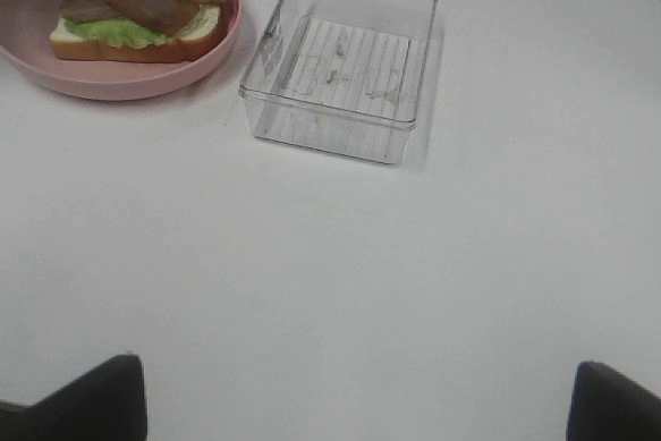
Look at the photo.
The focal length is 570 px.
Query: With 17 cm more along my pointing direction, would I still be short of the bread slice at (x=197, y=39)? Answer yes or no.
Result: Yes
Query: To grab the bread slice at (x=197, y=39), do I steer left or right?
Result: Left
